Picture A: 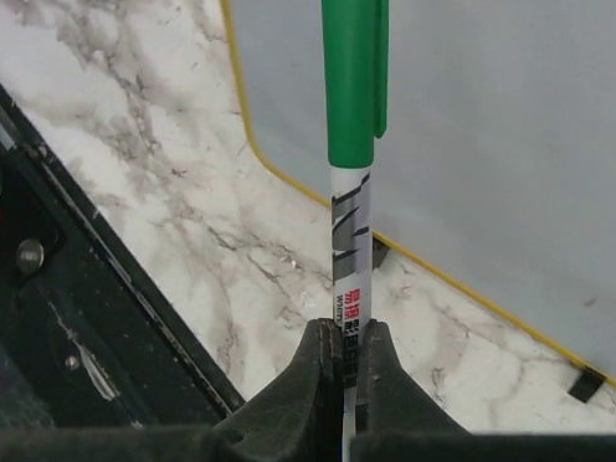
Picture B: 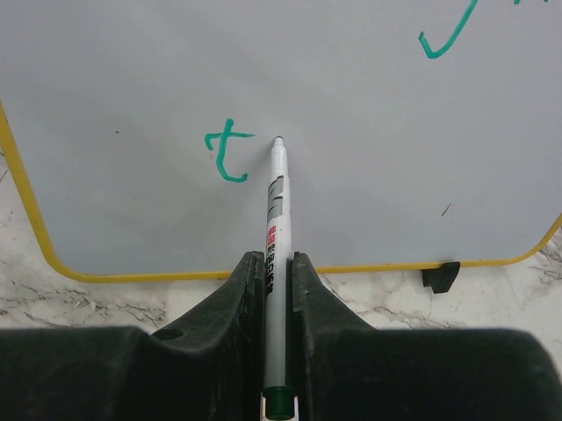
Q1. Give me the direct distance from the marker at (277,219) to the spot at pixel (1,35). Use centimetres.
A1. 13.0 cm

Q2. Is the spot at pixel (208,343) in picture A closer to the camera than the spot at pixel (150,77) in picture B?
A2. no

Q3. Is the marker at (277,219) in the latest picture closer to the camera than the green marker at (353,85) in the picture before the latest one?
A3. no

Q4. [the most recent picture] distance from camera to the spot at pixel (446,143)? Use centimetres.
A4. 21.3 cm

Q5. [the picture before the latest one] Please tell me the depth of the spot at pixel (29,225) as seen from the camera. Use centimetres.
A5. 50.6 cm

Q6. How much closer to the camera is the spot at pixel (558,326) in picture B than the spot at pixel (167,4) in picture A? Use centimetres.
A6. 15.1 cm

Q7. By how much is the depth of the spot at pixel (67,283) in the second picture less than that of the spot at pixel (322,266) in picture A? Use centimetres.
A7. 13.9 cm

